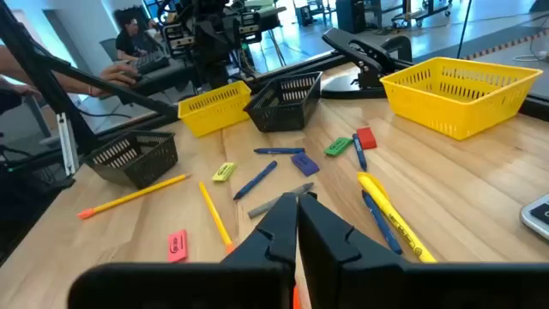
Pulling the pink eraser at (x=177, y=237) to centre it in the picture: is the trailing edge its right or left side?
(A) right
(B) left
(B) left
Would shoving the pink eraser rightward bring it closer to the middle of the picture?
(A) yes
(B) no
(A) yes
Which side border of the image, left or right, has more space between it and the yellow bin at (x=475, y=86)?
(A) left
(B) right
(A) left
